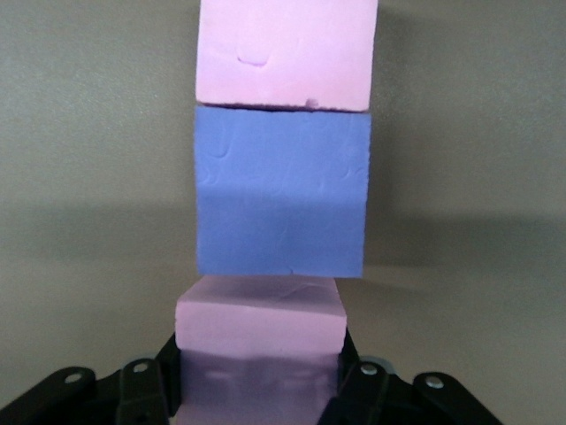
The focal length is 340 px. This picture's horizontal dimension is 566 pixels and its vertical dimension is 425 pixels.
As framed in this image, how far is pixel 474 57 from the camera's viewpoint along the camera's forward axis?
0.166 m

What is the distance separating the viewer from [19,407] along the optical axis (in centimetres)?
9.2

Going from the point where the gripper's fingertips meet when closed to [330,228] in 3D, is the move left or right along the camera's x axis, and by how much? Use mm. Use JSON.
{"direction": "right", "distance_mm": 26}

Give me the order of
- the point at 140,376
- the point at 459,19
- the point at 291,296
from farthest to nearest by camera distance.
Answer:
the point at 459,19 → the point at 291,296 → the point at 140,376

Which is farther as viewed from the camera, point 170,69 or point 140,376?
point 170,69

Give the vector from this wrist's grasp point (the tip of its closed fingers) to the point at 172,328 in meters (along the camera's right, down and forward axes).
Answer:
(-0.052, -0.001, 0.022)

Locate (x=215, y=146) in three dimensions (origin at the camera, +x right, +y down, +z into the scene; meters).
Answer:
(-0.023, -0.023, 0.112)

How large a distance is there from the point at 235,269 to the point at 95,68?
0.128 meters

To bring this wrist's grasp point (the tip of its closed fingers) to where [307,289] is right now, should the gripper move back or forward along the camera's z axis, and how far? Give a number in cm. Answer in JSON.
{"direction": "back", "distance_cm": 2.9}

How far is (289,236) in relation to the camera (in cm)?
11.8

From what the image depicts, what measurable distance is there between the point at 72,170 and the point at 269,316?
0.435 ft

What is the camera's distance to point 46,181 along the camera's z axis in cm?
17.5

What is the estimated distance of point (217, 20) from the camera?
10.8 cm

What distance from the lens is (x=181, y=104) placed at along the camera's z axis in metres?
0.169

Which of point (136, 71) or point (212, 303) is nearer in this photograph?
point (212, 303)

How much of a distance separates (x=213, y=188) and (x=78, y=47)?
0.386 feet

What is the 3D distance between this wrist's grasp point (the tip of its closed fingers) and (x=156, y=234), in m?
0.079

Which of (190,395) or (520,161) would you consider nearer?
(190,395)

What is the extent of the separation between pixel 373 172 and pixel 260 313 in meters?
0.096

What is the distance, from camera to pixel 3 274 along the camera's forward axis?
183 mm

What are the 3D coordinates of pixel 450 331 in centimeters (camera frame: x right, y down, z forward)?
(9.1, 6.3, 18.7)

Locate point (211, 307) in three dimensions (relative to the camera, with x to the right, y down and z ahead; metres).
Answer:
(-0.025, 0.031, 0.116)

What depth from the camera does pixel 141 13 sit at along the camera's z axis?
163 mm

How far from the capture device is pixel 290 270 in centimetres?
12.0

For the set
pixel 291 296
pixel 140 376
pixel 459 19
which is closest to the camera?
pixel 140 376

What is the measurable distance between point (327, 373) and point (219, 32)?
11.9 cm

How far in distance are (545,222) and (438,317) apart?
0.074 metres
